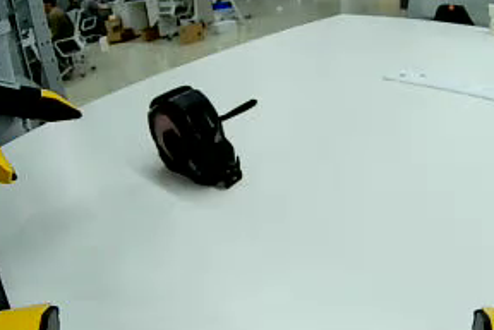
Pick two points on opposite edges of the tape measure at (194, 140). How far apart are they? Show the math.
Physical size ≈ 8.5 cm
Edges: (187, 178), (205, 94)
Size in the image = √((205 − 187)² + (178 − 94)²) = 86 px
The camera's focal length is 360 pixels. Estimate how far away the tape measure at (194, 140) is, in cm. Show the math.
Depth = focal length × physical size / size in the image = 360 × 8.5 / 86 = 35.6 cm
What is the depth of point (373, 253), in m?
0.24
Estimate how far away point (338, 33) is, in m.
0.92
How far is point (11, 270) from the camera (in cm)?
24.7
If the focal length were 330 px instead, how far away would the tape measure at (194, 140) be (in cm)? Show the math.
Depth = focal length × physical size / size in the image = 330 × 8.5 / 86 = 32.6 cm
